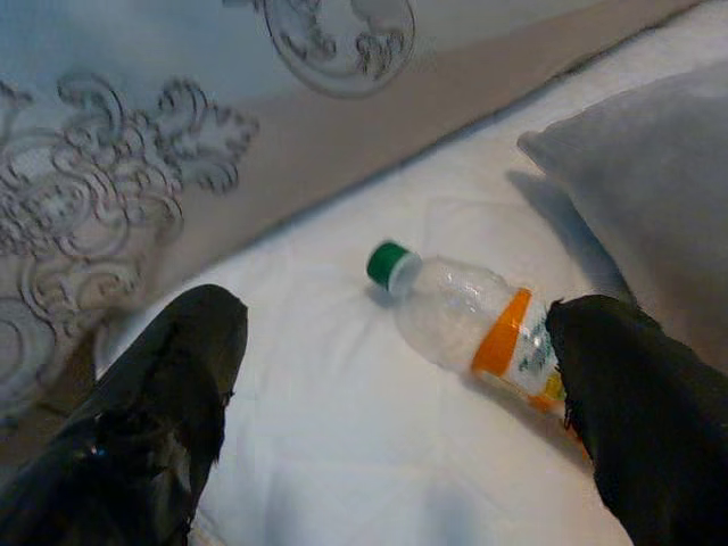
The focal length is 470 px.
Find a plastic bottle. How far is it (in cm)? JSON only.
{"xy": [466, 313], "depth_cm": 28.0}
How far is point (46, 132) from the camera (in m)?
0.227
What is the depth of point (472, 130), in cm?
45.9
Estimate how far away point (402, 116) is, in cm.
35.9
